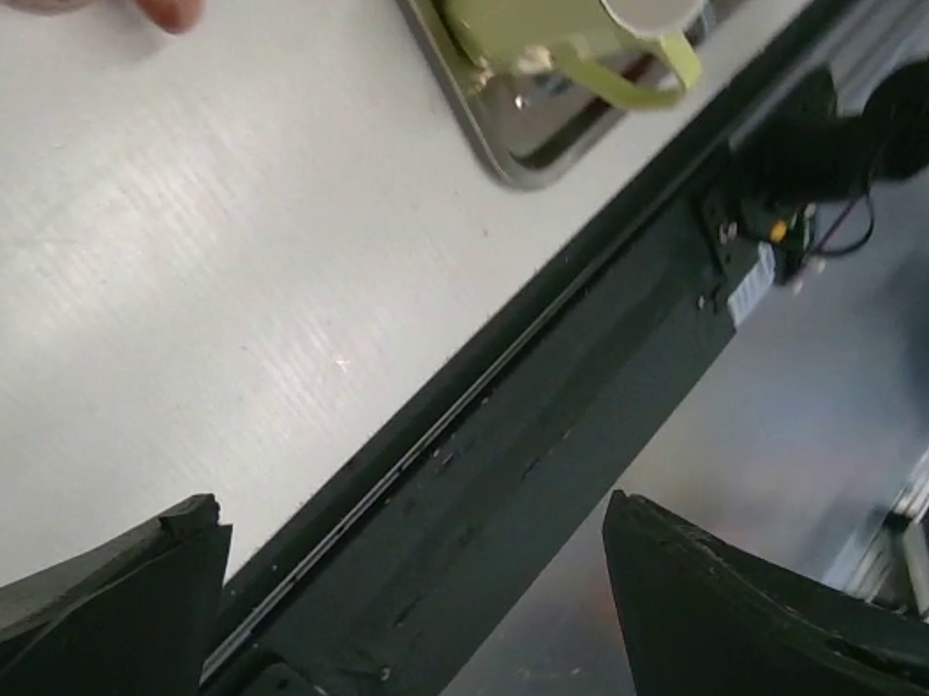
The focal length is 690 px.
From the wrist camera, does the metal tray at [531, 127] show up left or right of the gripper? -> right
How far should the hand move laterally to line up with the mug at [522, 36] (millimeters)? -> right by 47
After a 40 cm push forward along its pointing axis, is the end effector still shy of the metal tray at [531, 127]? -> No
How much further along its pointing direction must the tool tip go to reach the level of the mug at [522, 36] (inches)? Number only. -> 10.3
